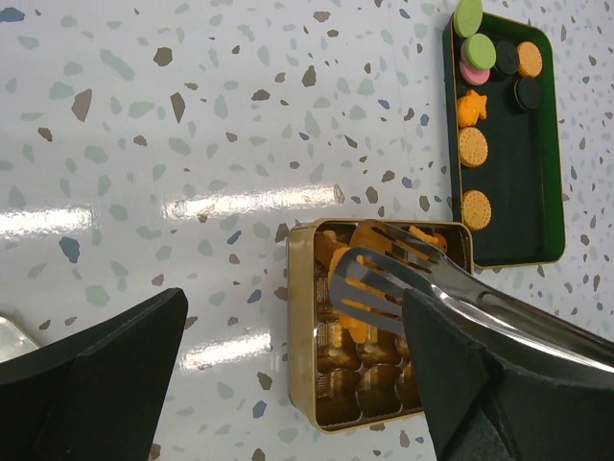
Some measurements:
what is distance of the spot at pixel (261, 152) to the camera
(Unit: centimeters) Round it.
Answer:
Its depth is about 36 cm.
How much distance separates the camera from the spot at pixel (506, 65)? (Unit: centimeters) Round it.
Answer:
The spot at pixel (506, 65) sits about 48 cm away.
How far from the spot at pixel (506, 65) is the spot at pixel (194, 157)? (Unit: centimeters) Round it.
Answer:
Looks like 41 cm.
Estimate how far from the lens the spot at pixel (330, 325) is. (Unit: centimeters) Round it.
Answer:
Its depth is about 36 cm.
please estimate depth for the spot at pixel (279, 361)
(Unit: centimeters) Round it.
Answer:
I'd say 35 cm.
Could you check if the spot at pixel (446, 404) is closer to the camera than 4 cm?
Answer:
no
